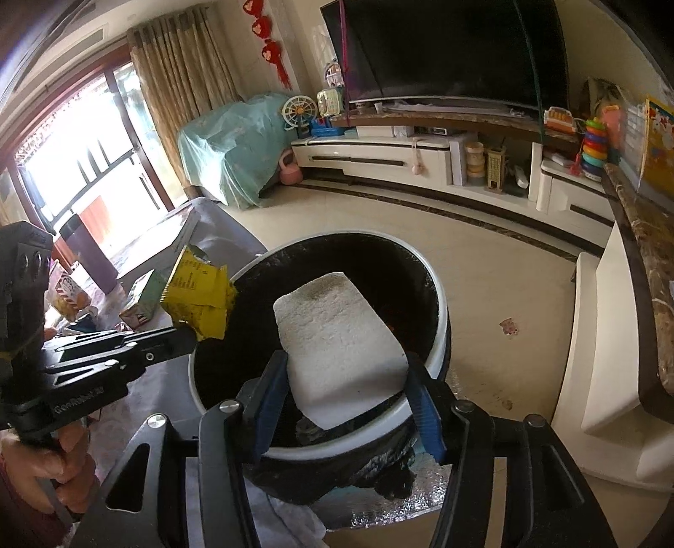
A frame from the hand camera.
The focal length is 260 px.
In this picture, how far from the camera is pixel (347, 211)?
About 126.0 centimetres
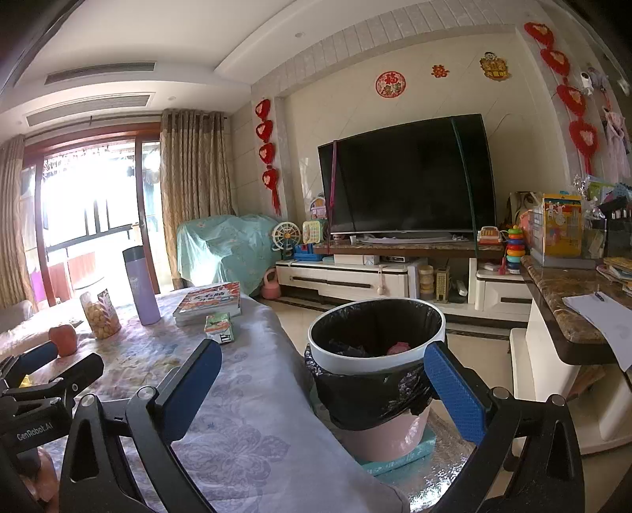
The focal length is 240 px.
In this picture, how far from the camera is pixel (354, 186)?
About 161.0 centimetres
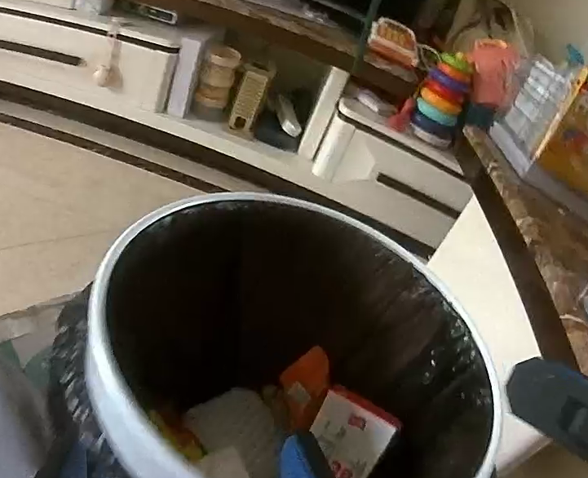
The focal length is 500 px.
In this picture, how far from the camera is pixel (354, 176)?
About 121.6 centimetres
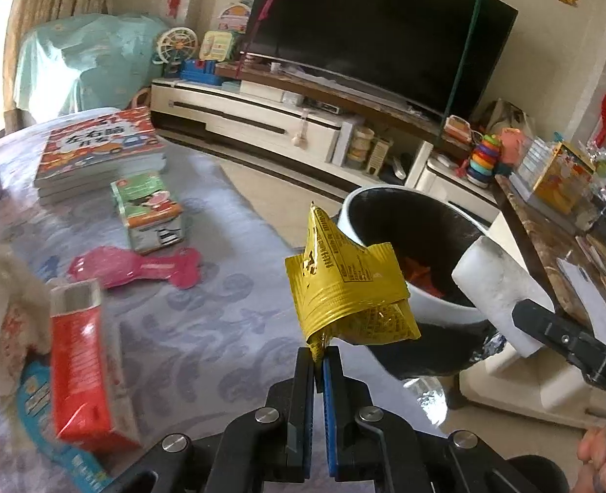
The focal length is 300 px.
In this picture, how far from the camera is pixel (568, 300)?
About 44.9 centimetres
